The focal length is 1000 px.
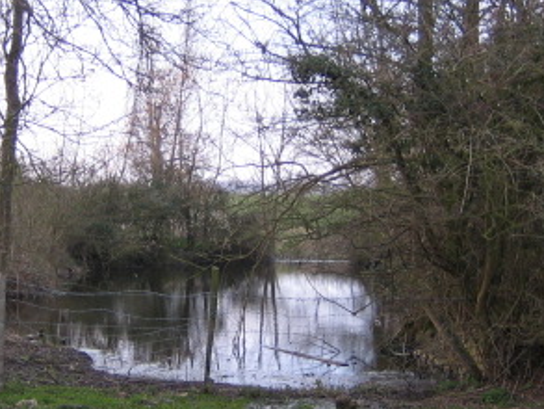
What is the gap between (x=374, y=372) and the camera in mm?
18619

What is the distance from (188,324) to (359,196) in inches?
387

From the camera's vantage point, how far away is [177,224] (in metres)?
37.8

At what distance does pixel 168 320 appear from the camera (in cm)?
2296

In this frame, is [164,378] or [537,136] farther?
[164,378]

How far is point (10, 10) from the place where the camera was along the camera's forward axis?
41.4 ft

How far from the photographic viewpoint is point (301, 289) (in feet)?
109

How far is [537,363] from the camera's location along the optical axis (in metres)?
15.5

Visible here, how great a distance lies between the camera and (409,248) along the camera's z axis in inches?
623

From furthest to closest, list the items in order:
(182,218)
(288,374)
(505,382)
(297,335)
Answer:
(182,218) > (297,335) > (288,374) > (505,382)

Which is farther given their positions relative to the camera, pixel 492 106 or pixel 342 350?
pixel 342 350

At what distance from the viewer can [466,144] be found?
12924mm

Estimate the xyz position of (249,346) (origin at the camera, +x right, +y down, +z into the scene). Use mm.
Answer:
(-478, 3012, 21132)

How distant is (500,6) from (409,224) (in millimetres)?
3263

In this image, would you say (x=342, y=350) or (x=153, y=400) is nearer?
(x=153, y=400)

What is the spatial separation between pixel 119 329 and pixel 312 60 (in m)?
11.4

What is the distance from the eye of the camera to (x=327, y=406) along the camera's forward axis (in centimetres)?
1383

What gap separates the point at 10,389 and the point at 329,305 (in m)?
16.0

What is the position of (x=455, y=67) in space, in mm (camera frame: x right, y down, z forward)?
(2340, -1742, 13060)

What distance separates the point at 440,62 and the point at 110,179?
2542cm

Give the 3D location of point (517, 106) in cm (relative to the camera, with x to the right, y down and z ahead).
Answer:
(315, -125, 1320)

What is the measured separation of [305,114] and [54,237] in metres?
19.7

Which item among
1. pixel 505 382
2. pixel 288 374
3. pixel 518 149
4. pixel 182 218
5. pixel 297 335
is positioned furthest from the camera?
pixel 182 218
